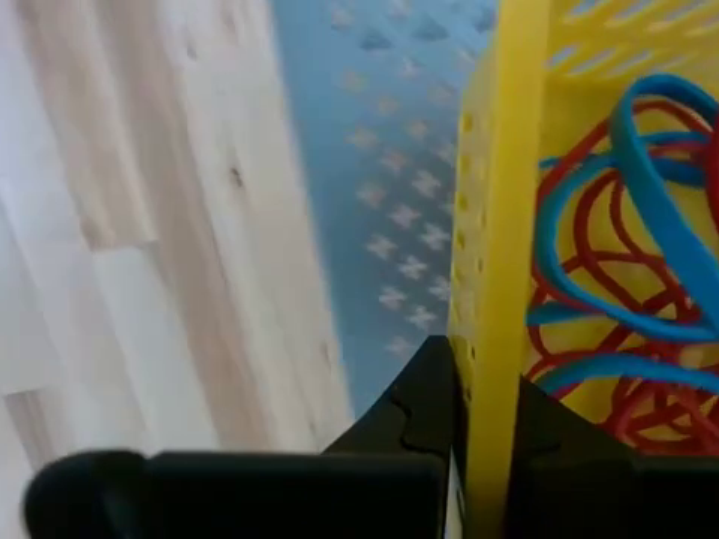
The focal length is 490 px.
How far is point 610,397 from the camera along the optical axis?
14.3 cm

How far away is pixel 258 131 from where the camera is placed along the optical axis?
299mm

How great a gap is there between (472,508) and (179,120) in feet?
0.960

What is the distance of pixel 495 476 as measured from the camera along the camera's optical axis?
0.067 meters

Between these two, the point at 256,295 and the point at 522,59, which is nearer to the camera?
the point at 522,59

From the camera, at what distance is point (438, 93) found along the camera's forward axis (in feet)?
0.462

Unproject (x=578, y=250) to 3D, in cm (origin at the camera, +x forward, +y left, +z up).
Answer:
(14.5, -6.8, 0.6)

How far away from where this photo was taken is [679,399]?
0.445ft

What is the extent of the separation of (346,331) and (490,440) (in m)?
0.093

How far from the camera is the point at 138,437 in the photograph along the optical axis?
0.340 metres

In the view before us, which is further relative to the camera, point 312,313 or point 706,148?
point 312,313

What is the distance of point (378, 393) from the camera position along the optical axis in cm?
15.9

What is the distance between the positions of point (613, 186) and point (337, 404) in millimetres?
235

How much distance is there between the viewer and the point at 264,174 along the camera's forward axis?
11.95 inches

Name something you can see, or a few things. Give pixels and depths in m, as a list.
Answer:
- yellow basket (520, 150): 0.061 m

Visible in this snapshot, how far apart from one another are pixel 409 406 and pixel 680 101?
13.3cm

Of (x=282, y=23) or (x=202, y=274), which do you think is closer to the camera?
(x=282, y=23)

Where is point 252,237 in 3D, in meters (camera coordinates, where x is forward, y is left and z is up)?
(0.311, 0.066, 0.020)
